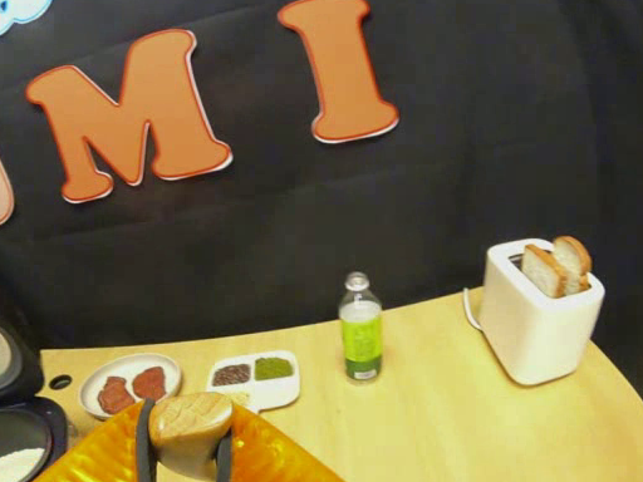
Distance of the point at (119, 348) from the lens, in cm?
80 cm
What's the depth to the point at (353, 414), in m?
0.55 m
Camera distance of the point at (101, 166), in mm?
676 mm
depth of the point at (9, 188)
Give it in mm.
675 mm
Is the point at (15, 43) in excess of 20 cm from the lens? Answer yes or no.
yes
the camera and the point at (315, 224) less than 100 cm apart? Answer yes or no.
yes
